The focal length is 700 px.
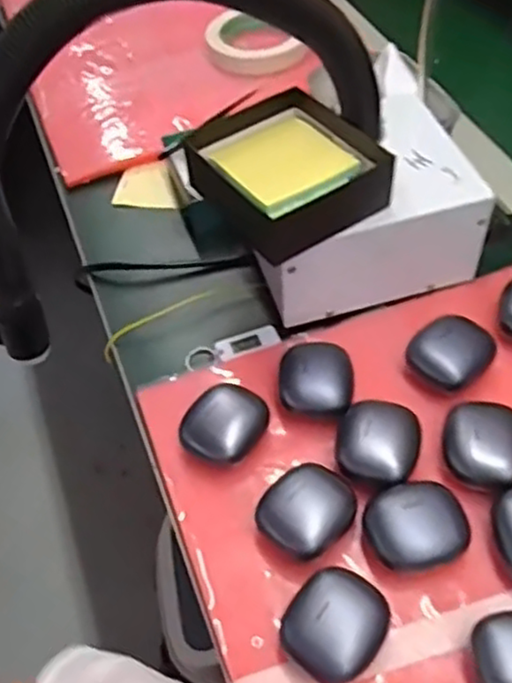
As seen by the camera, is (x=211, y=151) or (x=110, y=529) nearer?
(x=211, y=151)

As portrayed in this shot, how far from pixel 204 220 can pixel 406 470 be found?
0.938ft

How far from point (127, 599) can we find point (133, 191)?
0.85m

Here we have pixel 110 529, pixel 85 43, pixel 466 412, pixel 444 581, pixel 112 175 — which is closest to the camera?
pixel 444 581

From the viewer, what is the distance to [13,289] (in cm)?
48.4

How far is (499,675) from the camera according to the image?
34.6 centimetres

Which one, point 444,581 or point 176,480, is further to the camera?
point 176,480

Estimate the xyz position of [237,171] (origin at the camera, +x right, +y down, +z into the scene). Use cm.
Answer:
(-1.3, -11.3, 47.1)

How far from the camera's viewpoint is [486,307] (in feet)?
1.70

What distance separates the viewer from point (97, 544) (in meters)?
1.26

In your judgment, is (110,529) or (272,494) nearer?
(272,494)

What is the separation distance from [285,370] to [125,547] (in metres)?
0.90

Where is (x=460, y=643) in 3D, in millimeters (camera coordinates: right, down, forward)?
(109, 161, 377)

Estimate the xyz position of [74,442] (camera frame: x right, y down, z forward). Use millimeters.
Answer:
(-340, 189, 1301)

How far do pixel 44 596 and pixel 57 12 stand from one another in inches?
43.58

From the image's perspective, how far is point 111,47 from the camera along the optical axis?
2.539 feet

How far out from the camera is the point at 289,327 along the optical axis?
0.53 meters

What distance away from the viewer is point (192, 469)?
17.75 inches

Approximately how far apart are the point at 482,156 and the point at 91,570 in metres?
0.99

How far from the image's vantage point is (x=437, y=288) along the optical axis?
0.54 m

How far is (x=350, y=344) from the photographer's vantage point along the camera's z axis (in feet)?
1.59

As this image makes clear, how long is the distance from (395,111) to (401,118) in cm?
1.2

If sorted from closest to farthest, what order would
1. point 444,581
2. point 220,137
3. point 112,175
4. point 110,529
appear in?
point 444,581
point 220,137
point 112,175
point 110,529
